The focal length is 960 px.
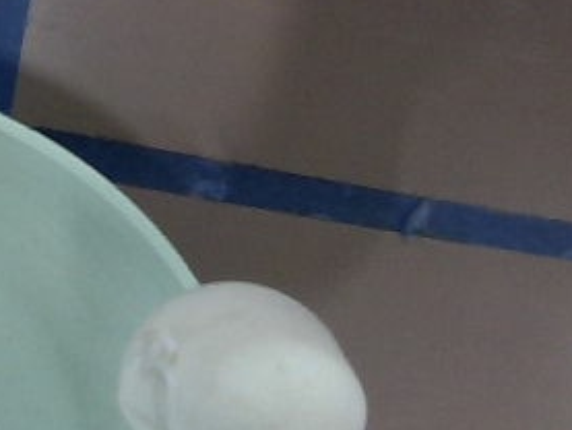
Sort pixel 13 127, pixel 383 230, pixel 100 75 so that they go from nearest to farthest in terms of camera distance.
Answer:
pixel 13 127
pixel 100 75
pixel 383 230

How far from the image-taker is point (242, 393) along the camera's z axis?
155 millimetres

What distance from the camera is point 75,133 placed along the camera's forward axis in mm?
211

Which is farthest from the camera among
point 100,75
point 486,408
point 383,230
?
point 486,408

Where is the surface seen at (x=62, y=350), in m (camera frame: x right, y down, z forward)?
(-0.051, 0.031, 0.219)

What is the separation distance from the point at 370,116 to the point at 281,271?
4.3 cm

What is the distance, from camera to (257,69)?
0.713 feet

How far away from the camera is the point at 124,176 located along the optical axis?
0.22 m

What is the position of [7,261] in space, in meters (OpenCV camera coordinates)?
(-0.062, 0.010, 0.209)

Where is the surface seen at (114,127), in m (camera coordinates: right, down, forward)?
(-0.039, -0.020, 0.213)

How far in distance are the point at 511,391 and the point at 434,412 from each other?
0.02 metres

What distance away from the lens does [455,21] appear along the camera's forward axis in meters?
0.23

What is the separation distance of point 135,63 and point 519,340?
124mm

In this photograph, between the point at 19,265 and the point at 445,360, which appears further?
the point at 445,360

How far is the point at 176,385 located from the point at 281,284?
0.254 ft

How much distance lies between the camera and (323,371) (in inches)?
6.39

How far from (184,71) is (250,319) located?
0.07 metres

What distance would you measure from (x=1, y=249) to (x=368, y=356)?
0.318 feet

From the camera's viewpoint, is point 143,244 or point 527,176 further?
point 527,176

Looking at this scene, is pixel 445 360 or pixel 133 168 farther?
pixel 445 360

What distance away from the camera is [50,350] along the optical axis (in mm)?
219

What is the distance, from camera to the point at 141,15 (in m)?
0.21

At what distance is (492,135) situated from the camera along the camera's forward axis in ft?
0.78
